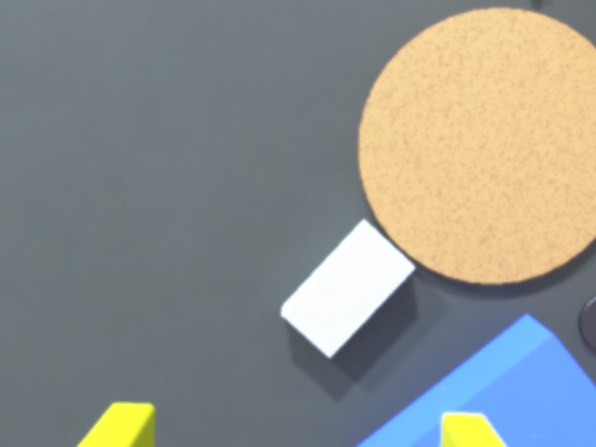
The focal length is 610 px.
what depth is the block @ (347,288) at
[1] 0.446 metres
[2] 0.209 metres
[2]
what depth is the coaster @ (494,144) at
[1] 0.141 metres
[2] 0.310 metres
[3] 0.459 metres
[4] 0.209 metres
[4]
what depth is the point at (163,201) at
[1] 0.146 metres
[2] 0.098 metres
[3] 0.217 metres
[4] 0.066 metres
[3]
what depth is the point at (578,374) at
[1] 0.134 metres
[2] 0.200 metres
[2]
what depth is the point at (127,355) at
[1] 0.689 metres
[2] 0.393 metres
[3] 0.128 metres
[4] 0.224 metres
[4]
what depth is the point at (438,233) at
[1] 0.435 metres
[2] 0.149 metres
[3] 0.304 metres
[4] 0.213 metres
[4]
